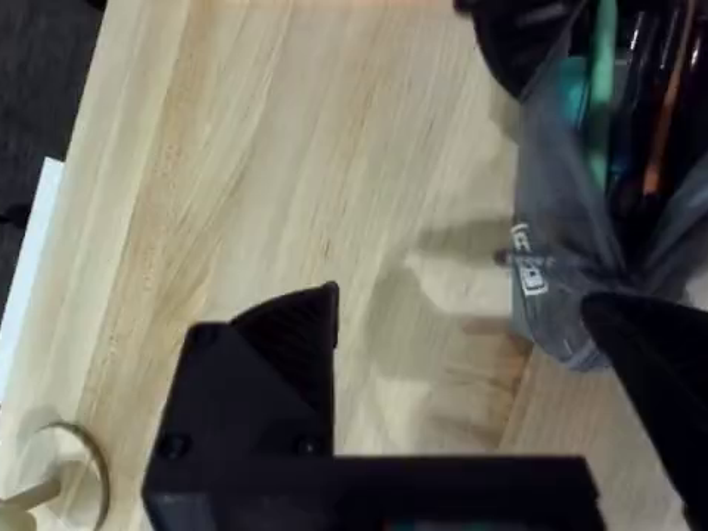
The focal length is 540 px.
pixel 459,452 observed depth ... 34 centimetres
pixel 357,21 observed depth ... 37 centimetres
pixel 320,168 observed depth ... 38 centimetres
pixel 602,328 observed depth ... 17 centimetres
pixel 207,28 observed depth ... 42 centimetres
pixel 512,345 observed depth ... 33 centimetres
